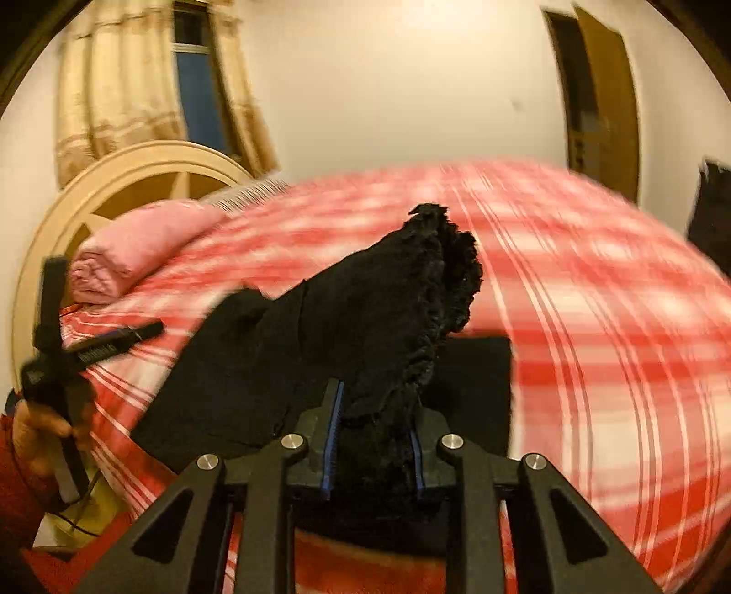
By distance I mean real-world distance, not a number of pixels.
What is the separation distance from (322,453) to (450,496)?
0.04 m

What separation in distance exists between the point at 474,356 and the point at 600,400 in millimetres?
114

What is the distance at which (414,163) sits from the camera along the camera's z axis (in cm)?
197.5

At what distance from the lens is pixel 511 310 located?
0.26 meters

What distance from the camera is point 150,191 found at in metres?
0.98

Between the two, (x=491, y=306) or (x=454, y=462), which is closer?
(x=454, y=462)

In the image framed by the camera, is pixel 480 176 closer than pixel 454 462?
No

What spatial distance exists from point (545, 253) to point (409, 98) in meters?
2.07

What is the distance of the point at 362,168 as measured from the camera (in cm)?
203.0

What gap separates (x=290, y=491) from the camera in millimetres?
61

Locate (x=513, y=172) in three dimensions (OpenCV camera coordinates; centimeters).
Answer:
(58.1, -56.8, 91.4)

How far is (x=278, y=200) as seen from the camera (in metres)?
1.14

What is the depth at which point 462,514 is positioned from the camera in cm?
4.9

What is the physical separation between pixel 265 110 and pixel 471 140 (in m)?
1.61

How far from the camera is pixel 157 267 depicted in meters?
0.70

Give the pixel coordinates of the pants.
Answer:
(347,329)

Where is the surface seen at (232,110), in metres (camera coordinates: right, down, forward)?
(-0.952, -1.434, 1.417)

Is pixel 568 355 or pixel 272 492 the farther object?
pixel 568 355
